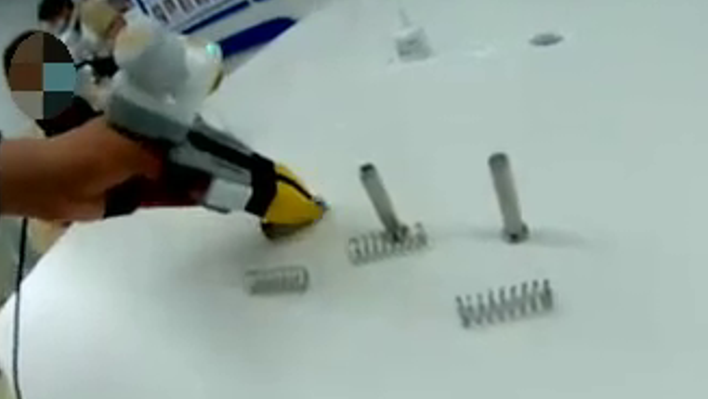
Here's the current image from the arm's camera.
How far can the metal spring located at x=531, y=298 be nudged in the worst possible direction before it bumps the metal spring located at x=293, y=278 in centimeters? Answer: 11.5
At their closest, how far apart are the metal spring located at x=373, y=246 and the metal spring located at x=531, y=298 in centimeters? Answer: 6.1
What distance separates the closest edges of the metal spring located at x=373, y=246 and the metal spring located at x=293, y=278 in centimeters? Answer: 3.1
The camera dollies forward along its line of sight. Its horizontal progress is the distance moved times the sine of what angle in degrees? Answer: 58
